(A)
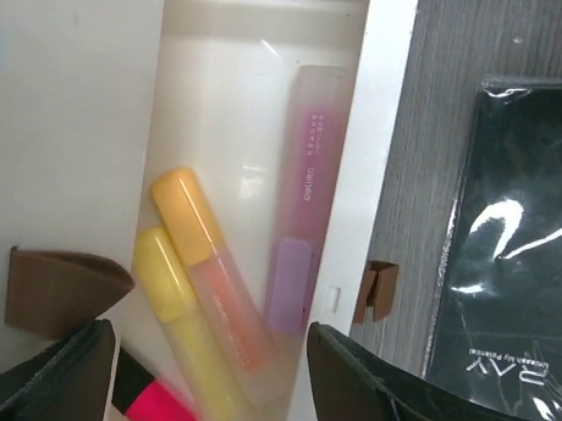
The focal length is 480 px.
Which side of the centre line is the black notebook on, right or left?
Right
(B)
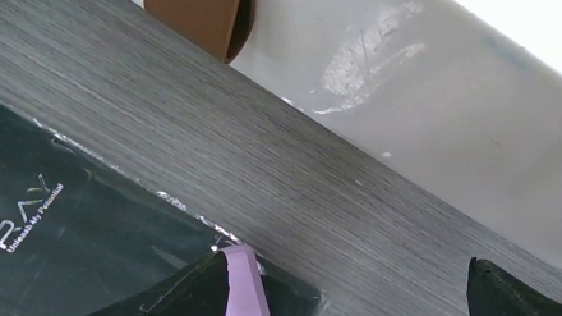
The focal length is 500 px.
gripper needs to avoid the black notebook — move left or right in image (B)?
Right
